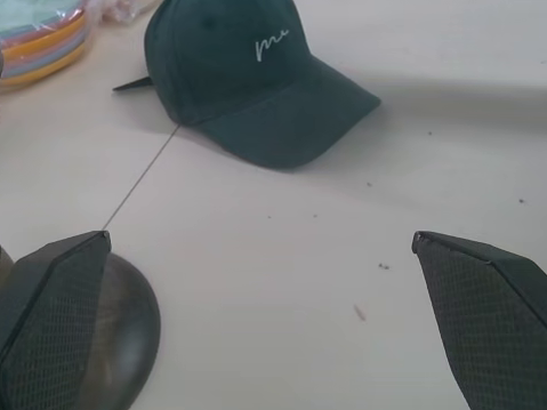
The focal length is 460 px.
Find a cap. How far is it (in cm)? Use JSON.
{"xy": [235, 73], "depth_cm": 40.9}
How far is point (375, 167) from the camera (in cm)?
37.9
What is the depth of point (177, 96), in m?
0.43
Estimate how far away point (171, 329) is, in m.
0.30
